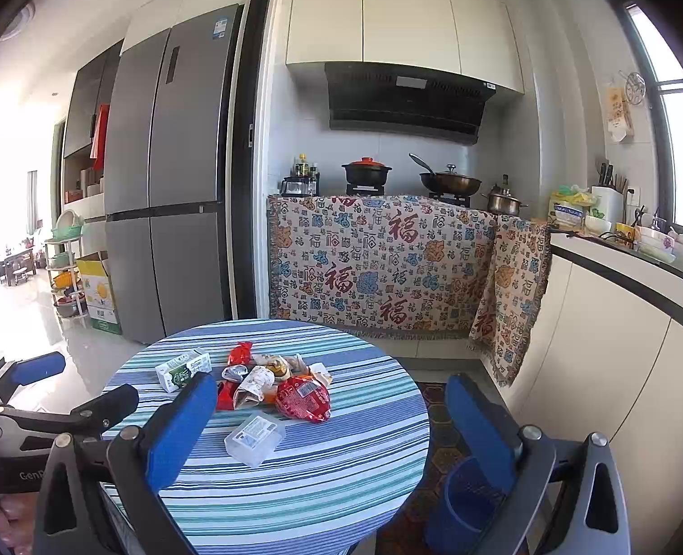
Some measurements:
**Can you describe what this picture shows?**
A robot's or hand-held gripper's jaws with blue pads are in front of a round table holding snacks and packages, in a home kitchen with a large grey fridge, a stove and a range hood.

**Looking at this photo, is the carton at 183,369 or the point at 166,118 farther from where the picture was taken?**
the point at 166,118

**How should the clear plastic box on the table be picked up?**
Gently by its sides, without squeezing hard

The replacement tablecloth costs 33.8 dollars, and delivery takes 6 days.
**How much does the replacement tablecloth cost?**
33.8 dollars

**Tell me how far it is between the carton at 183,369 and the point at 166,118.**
approximately 127.6 cm

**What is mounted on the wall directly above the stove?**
A black range hood

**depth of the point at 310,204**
approximately 108.5 cm

